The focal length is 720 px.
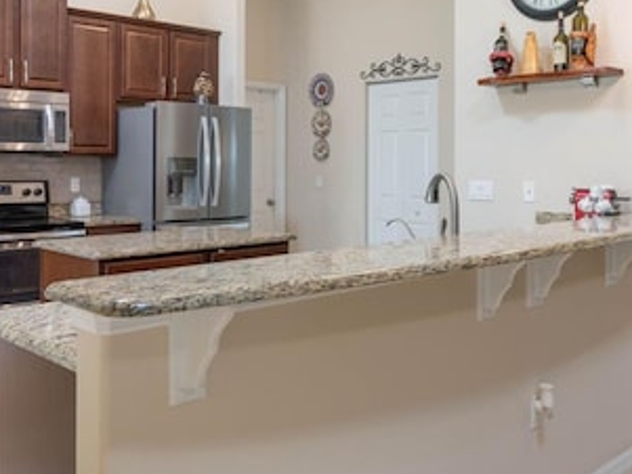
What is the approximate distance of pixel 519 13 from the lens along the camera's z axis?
3.86 m

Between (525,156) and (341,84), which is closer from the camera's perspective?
(525,156)

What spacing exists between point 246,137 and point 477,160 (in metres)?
1.95

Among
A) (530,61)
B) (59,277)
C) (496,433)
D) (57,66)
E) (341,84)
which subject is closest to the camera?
(496,433)

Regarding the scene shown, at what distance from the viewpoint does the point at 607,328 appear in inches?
116

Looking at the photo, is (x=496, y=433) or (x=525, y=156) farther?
(x=525, y=156)

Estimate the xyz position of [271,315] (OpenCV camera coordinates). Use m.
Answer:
(-0.10, 0.17, 1.59)

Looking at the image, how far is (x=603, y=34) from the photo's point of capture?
3.63m

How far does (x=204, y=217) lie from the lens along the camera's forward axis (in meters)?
5.16

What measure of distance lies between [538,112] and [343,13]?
286 centimetres

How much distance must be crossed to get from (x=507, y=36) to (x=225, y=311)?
3033 mm

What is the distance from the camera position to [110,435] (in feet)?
4.29

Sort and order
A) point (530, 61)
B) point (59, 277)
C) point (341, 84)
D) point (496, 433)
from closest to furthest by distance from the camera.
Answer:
point (496, 433) < point (59, 277) < point (530, 61) < point (341, 84)

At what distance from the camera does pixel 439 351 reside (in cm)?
209

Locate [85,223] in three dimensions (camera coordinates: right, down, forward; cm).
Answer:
(-155, -9, 470)

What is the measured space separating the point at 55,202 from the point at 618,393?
12.6ft

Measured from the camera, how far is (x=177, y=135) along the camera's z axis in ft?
16.2

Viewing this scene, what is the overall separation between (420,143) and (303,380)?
172 inches

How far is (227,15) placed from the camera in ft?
18.3

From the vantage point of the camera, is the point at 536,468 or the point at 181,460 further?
the point at 536,468

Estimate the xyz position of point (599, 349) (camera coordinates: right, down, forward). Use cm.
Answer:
(106, 41, 290)

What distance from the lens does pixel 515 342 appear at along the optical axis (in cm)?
239

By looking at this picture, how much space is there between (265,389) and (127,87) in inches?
157
